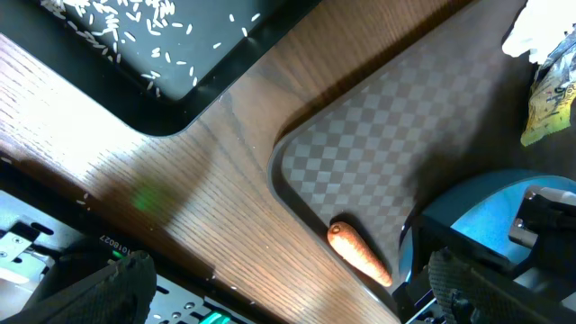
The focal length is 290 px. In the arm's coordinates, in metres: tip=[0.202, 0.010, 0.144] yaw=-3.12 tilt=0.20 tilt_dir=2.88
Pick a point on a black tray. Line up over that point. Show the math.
Black tray: pixel (109, 81)
Going straight down, the gripper lands at: (251, 110)
Error right in the picture ≈ -0.089 m
Error up in the picture ≈ 0.030 m
Picture right, in the arm's axes = (cos(yaw), sin(yaw)) = (cos(-3.12), sin(-3.12)) = (-1.000, -0.022)
Picture up, in the arm's axes = (-sin(yaw), cos(yaw)) = (0.022, -1.000)
Move = error right · picture right + error up · picture up = -0.089 · (-1.000, -0.022) + 0.030 · (0.022, -1.000) = (0.090, -0.028) m
Goal = tip + move = (0.202, 0.010) + (0.090, -0.028) = (0.292, -0.018) m
Distance to move = √(0.090² + (-0.028)²) = 0.094 m
Lined up before moving (within 0.02 m)? 0.094 ≥ 0.02, so no
